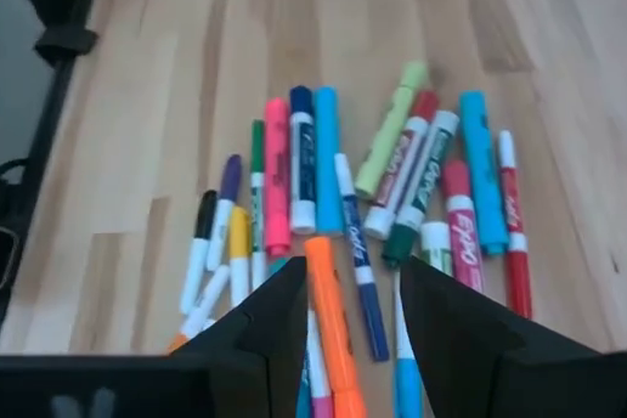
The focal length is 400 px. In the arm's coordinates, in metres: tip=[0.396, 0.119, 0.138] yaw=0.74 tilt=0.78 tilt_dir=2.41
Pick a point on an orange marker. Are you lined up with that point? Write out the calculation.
Orange marker: at (329, 321)
Where the gripper would land if lowered vertically: (358, 328)
Offset right in the picture ≈ -0.016 m
Offset up in the picture ≈ 0.003 m
Picture right, in the arm's axes = (cos(yaw), sin(yaw)) = (cos(0.74), sin(0.74)) = (0.738, 0.674)
Picture up, in the arm's axes = (-sin(yaw), cos(yaw)) = (-0.674, 0.738)
Move = offset right * picture right + offset up * picture up = -0.016 * (0.738, 0.674) + 0.003 * (-0.674, 0.738) = (-0.014, -0.009) m
New position = tip + move = (0.396, 0.119) + (-0.014, -0.009) = (0.382, 0.110) m
Distance to move = sqrt((-0.014)^2 + (-0.009)^2) = 0.017 m
Lined up (within 0.02 m)? 0.017 < 0.02, so yes
